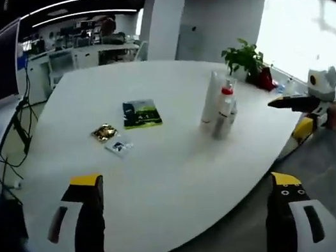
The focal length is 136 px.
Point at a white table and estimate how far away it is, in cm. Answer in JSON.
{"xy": [170, 171], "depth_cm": 27.6}
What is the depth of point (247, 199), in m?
0.237
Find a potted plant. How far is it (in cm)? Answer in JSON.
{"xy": [245, 59], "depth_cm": 93.9}
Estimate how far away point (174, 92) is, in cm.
62.3
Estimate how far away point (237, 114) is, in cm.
54.5
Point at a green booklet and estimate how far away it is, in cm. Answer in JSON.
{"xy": [141, 114], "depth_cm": 43.0}
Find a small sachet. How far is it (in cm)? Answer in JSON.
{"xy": [119, 147], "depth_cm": 30.4}
